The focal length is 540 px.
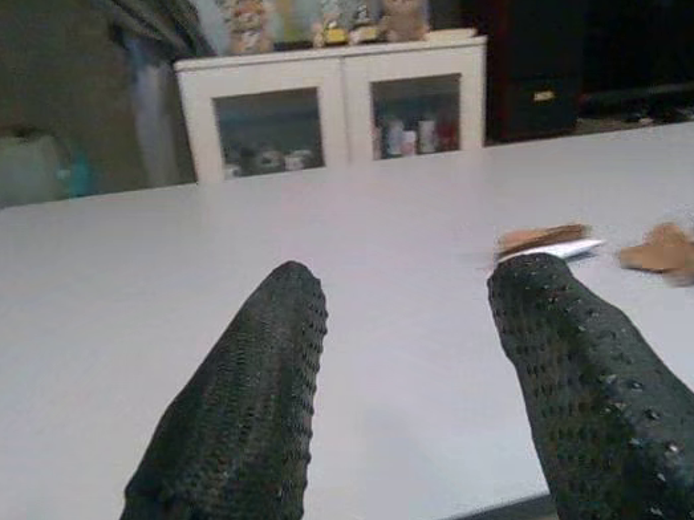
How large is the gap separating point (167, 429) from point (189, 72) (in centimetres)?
111.4

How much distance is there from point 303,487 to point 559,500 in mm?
36

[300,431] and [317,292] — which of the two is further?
[317,292]

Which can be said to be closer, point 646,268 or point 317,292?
point 317,292

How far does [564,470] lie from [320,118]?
1165 millimetres

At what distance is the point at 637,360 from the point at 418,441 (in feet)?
0.838

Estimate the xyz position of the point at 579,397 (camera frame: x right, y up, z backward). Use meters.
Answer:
(0.029, -0.017, -0.067)

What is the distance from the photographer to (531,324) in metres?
0.084

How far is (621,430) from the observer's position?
2.32 inches

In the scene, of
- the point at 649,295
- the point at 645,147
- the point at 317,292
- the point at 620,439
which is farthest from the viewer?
the point at 645,147

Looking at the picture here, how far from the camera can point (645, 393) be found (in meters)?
0.061

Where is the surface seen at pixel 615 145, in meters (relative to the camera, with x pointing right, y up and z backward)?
(0.452, 0.194, -0.878)

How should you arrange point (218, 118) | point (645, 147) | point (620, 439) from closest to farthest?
point (620, 439)
point (645, 147)
point (218, 118)

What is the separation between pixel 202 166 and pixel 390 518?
0.996 meters

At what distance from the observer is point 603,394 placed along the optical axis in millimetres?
62

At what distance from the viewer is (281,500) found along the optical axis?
0.216ft

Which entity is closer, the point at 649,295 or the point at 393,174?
the point at 649,295

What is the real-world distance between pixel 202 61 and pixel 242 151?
0.200m

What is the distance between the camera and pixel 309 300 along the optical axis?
9.2 centimetres

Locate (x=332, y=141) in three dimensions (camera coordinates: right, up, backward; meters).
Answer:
(-0.032, 0.269, -1.211)

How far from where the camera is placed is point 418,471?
0.939 ft

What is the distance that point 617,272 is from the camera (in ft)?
1.504

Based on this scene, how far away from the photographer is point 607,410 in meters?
0.061
